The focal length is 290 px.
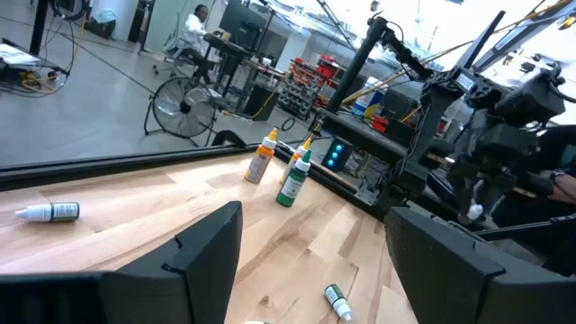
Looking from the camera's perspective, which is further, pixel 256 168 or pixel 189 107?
pixel 189 107

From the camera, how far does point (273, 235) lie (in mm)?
474

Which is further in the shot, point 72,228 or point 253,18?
point 253,18

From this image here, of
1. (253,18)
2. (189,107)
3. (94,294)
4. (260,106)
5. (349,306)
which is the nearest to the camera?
(94,294)

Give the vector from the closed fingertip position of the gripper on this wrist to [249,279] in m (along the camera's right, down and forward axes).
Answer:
(-0.059, 0.119, 0.242)

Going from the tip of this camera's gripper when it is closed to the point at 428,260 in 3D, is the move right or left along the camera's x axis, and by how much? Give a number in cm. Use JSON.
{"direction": "right", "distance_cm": 2.8}

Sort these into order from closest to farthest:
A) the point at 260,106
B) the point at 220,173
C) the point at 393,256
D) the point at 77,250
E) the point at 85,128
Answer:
1. the point at 393,256
2. the point at 77,250
3. the point at 220,173
4. the point at 85,128
5. the point at 260,106

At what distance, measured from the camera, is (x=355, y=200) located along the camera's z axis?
2.700 ft

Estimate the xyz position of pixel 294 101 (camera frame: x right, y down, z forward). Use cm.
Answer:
(6.1, -92.5, 421.3)

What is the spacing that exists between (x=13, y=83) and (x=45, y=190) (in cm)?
307.3

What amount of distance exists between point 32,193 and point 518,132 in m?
0.639

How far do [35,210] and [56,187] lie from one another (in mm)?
73

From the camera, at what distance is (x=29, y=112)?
217.7cm

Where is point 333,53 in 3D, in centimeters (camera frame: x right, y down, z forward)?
(63.3, -164.9, 429.1)

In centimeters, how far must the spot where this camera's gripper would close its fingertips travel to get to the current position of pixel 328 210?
60.4

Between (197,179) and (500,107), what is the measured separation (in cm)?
51.3

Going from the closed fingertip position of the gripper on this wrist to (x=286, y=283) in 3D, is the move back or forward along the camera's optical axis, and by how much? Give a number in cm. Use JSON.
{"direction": "forward", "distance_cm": 26.6}

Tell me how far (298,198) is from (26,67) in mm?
3178

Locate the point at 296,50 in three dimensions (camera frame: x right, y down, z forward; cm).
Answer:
(9.2, -175.7, 446.5)

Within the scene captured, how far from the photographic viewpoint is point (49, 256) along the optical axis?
0.900ft

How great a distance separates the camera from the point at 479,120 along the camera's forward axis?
0.478 meters

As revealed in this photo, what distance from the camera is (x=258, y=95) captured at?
3.968 meters

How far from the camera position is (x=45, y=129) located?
6.806 ft

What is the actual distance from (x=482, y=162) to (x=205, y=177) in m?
0.465

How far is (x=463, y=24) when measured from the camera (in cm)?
393.8

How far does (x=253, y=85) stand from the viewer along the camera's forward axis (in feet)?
12.749

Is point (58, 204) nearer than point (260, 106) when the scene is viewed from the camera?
Yes
